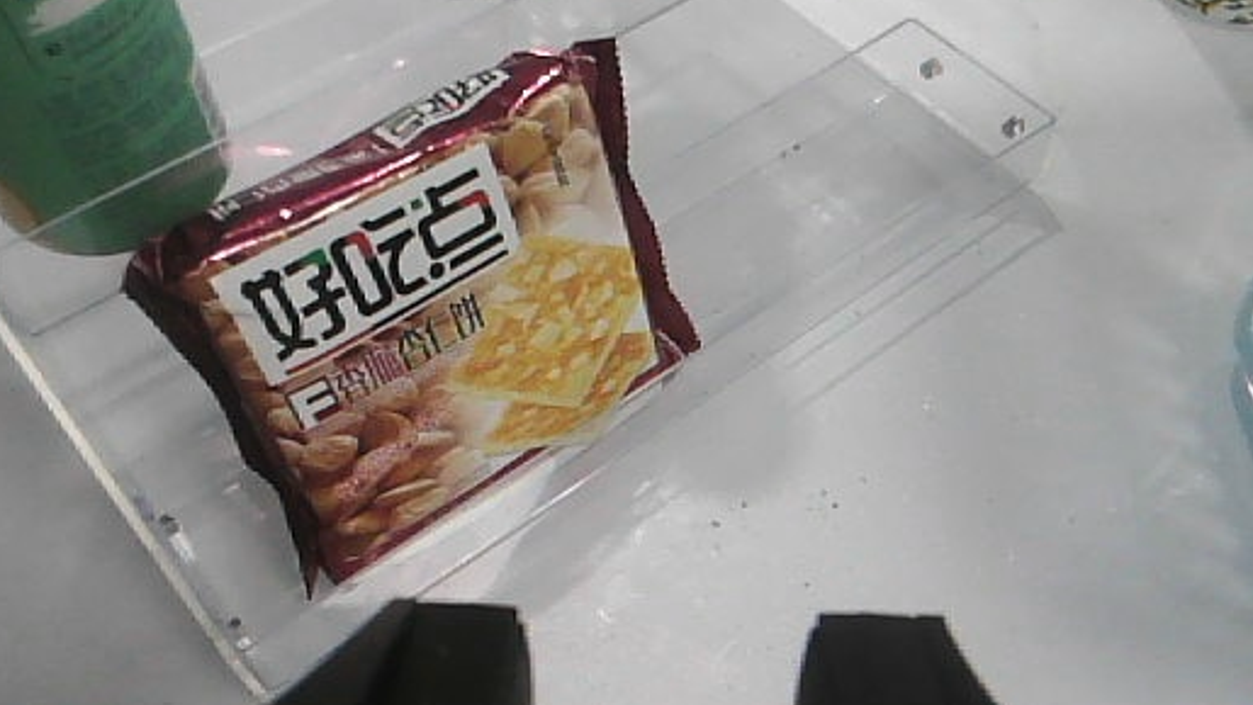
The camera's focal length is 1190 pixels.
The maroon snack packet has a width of thirteen centimetres.
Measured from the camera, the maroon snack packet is thirty-three centimetres away.
